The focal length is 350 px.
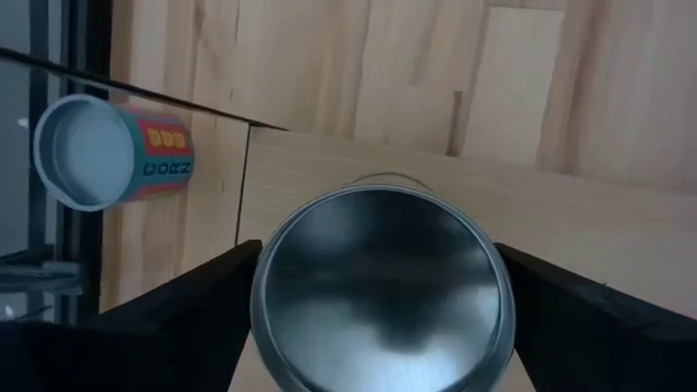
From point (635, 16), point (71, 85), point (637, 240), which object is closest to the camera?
point (637, 240)

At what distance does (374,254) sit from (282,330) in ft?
0.100

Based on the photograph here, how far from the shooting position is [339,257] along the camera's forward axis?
0.090m

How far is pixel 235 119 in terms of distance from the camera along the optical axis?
0.240 m

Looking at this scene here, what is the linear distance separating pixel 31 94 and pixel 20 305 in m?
0.148

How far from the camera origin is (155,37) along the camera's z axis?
0.794 ft

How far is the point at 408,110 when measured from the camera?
222 millimetres

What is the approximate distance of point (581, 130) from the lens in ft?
0.683

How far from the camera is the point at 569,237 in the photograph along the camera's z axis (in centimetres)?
17.3

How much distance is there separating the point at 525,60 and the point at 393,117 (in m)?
0.084

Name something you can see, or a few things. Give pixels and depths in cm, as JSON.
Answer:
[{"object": "teal-and-red can", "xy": [98, 152], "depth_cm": 19.8}]

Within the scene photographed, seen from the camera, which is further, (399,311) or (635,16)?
(635,16)

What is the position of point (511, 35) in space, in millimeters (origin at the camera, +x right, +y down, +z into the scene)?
(95, -98, 208)

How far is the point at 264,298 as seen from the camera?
0.090 m

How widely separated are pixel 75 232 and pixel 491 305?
280 mm

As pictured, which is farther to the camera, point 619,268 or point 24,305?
point 24,305

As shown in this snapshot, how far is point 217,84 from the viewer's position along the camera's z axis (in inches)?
9.41

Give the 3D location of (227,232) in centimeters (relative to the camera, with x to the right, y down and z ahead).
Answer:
(-8.8, 2.3, 24.9)
